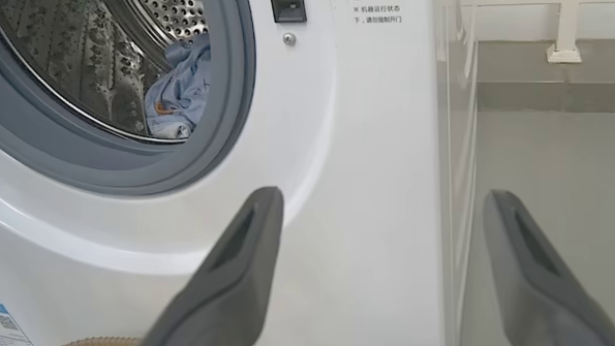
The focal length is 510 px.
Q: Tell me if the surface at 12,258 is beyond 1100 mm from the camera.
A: No
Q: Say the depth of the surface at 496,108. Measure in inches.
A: 41.0 in
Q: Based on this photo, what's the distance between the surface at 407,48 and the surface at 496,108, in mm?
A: 830 mm
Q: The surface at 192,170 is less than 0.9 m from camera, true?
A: Yes
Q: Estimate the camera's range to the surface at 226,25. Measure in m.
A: 0.345 m
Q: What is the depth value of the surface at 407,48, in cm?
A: 29.2 cm
